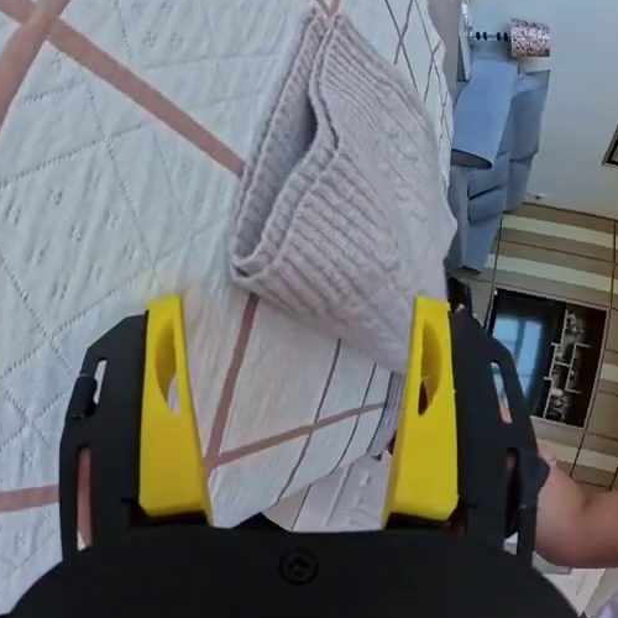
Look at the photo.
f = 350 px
From the camera, how far is the spot at pixel x=375, y=429? Reply in plain English.
=> 61.6 cm.
What's the camera's distance to the spot at pixel x=383, y=43? Reply in plain English.
=> Maybe 33.6 cm.
Quick one: the spot at pixel x=509, y=71 or the spot at pixel x=105, y=228, which is farther out from the camera? Reply in plain English.
=> The spot at pixel x=509, y=71, I'd say.
How far into the scene is the spot at pixel x=24, y=80, counting from the camera? Reply in plain English.
=> Estimated at 7.3 cm.
